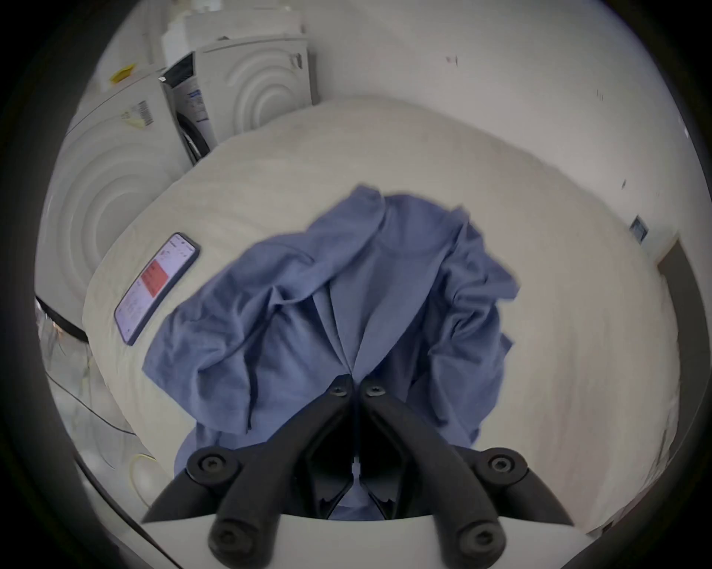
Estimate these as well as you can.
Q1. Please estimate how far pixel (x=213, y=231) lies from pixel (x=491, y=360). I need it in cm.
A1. Approx. 33.6 centimeters

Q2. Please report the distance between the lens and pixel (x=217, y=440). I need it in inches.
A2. Approx. 4.6 inches

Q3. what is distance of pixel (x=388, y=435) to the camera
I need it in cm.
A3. Approx. 6.2 centimeters

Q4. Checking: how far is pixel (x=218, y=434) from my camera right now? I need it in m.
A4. Approx. 0.121 meters

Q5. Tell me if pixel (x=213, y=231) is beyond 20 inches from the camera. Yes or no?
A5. No

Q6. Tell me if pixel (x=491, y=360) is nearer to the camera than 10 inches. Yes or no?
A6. Yes

